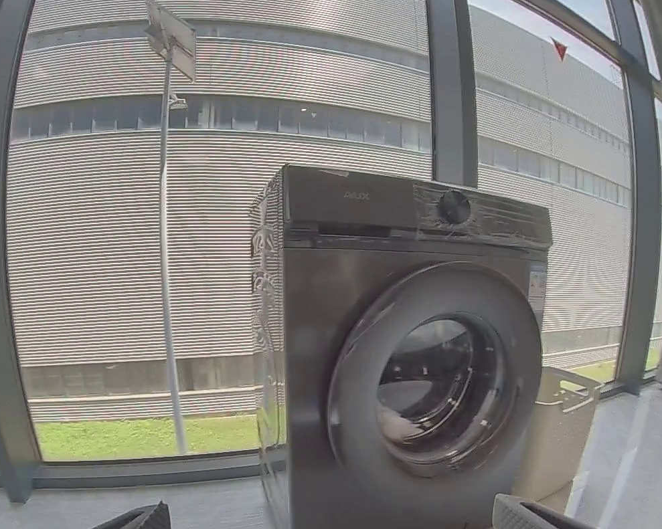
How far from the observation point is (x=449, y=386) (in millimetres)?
729

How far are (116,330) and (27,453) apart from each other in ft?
1.691

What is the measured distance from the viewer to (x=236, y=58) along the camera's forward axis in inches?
41.09

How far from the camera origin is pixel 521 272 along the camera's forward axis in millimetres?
679

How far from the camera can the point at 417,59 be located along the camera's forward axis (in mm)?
1240

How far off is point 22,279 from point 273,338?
0.888 metres

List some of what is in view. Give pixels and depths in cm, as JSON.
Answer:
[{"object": "cream perforated laundry basket", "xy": [560, 418], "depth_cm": 80.2}, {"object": "grey front-loading washing machine", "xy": [402, 367], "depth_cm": 68.2}]

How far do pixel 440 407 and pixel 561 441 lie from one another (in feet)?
1.555

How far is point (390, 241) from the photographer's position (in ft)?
1.845

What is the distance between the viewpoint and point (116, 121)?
94.0 cm

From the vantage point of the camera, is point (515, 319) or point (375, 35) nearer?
point (515, 319)

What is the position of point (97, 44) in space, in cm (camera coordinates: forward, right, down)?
(91.1, -72.6, -73.2)

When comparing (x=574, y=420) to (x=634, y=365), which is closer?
(x=574, y=420)

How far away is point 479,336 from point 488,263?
0.149 metres

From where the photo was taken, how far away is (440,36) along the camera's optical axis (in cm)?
118.7

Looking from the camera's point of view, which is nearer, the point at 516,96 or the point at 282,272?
the point at 282,272

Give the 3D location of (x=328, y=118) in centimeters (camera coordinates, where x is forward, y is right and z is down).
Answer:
(113.4, -0.6, -48.3)

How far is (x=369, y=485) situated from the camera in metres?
0.564
